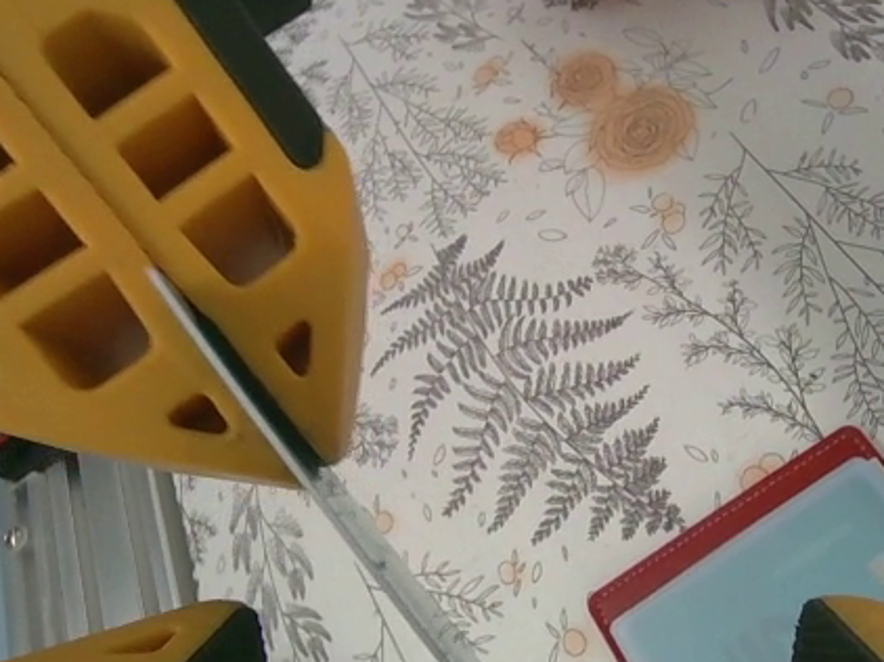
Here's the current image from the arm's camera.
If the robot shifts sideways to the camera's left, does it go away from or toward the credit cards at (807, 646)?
Away from
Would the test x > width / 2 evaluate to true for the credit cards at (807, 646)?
Yes
